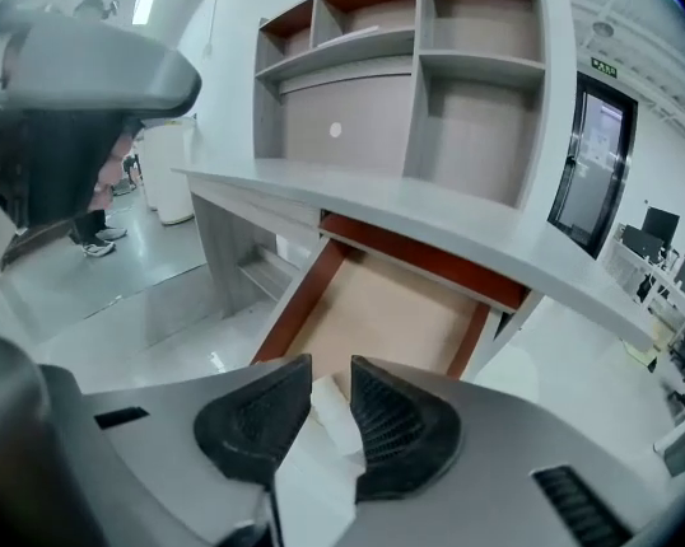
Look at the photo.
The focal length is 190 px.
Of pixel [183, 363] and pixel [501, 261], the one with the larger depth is pixel [183, 363].
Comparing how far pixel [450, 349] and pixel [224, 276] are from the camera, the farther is pixel [224, 276].
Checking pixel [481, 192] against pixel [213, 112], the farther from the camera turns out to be pixel [213, 112].
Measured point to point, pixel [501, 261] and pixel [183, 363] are 97.9cm apart.
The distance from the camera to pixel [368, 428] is 9.7cm.
